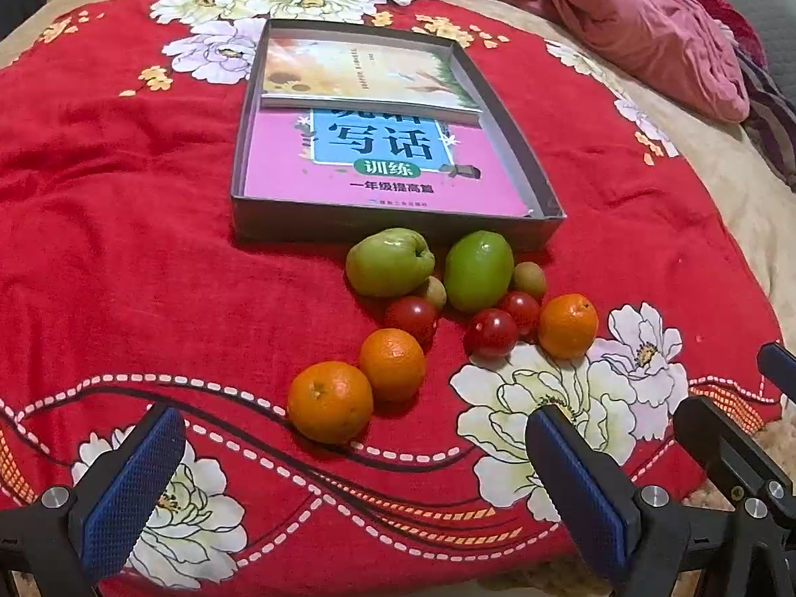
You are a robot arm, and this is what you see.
- required jaw opening for the orange at <328, 404>: 4.0 centimetres.
- front-most of the orange at <328, 404>, the shallow grey box: The orange.
- viewer distance to the red floral blanket: 20.8 centimetres.
